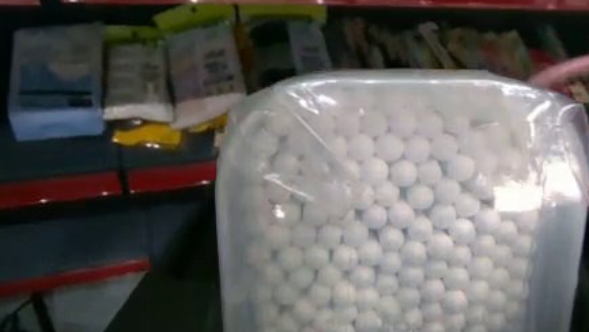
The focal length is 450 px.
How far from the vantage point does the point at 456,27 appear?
970 millimetres

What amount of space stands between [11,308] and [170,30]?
0.75 meters

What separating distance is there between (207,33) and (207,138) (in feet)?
0.58

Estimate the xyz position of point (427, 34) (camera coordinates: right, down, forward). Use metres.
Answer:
(0.291, -0.285, 0.937)

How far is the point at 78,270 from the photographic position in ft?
3.44

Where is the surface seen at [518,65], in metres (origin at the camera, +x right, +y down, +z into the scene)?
(0.514, -0.229, 0.961)

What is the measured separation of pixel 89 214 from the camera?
1085 millimetres

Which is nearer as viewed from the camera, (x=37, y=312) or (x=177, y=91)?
(x=177, y=91)

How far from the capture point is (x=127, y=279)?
112.8 cm

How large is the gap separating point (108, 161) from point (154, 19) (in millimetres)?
259

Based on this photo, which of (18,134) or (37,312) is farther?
(37,312)

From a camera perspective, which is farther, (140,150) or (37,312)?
(37,312)

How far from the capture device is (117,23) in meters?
0.80

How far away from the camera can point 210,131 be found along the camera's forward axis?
78.1 centimetres

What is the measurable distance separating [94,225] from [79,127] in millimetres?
413

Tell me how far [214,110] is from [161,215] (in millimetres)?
458

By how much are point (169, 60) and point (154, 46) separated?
3.5 centimetres

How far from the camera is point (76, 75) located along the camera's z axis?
0.75m

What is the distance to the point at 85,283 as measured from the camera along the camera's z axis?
3.658 ft

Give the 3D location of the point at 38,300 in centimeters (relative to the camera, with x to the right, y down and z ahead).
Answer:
(-57.4, 30.4, 108.1)

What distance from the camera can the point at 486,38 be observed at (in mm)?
972
